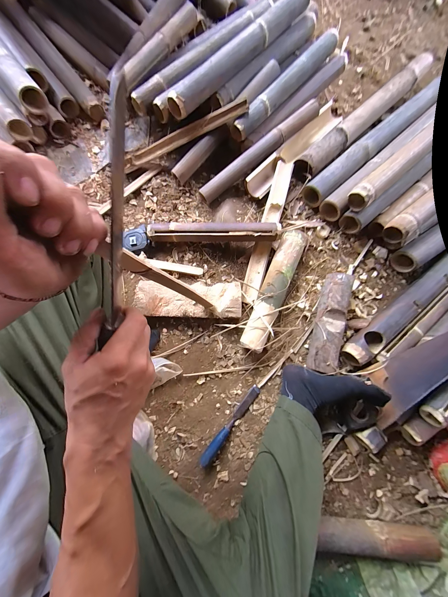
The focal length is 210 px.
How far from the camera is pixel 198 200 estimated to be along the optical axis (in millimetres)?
694

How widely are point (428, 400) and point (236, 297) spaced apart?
515mm

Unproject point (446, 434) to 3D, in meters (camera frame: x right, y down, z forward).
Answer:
(0.563, 0.344, 0.527)

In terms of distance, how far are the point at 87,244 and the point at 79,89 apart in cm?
106.4

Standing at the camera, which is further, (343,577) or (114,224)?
(343,577)

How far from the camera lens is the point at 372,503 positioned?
0.513 m

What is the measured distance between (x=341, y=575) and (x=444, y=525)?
10.77 inches

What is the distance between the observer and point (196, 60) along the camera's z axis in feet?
2.036

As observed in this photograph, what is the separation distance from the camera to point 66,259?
0.611 feet

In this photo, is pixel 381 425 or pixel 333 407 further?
pixel 333 407

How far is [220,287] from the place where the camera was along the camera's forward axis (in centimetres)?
60.3

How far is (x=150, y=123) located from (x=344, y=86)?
0.769 m

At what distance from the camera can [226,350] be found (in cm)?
59.1

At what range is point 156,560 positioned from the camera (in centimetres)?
31.5

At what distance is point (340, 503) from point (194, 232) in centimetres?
80.3

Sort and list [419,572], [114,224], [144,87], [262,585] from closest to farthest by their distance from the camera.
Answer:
1. [114,224]
2. [262,585]
3. [419,572]
4. [144,87]

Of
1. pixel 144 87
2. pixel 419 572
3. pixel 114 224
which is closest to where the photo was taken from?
pixel 114 224

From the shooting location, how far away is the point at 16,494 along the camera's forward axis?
22.3 centimetres

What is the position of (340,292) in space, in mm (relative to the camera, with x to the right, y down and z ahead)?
(311, -15, 553)

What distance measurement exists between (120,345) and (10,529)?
216 mm

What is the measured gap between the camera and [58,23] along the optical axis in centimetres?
74.3

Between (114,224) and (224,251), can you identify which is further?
(224,251)

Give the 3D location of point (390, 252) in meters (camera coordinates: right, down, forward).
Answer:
(0.525, -0.146, 0.653)
